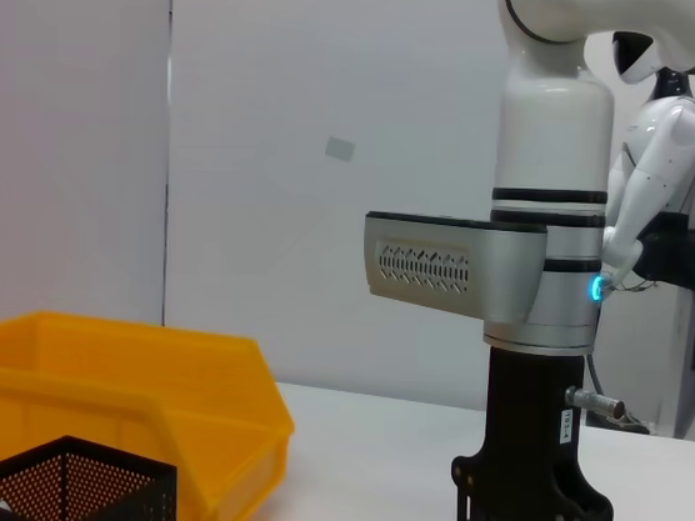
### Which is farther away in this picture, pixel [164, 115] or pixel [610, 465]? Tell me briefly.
Checking pixel [164, 115] against pixel [610, 465], the farther from the camera turns out to be pixel [164, 115].

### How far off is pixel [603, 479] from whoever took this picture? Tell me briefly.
Along the camera's viewing axis, pixel [603, 479] is 64.6 centimetres out.

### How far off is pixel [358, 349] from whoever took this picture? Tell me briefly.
Pixel [358, 349] appears at a camera distance of 83.9 centimetres.

